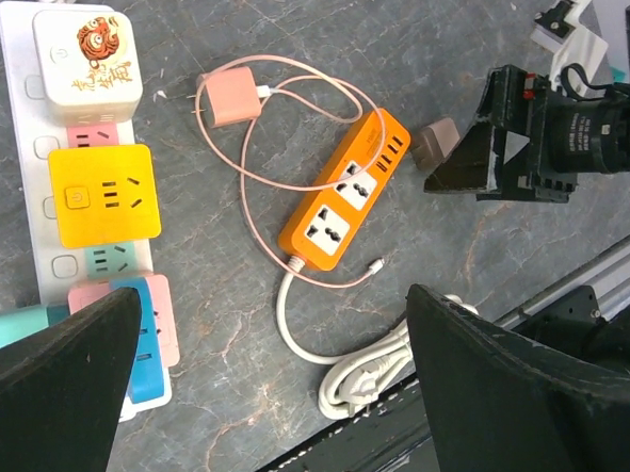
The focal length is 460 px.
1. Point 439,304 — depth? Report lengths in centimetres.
Point 439,304 sits about 12.6 centimetres away.
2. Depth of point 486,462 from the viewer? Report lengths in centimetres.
Approximately 9.6 centimetres.
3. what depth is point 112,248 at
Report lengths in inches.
12.6 inches from the camera.
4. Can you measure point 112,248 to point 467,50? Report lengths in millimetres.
Just about 434 millimetres.
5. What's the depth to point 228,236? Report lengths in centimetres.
Looks like 39.3 centimetres.
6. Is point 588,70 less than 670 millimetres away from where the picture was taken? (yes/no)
yes
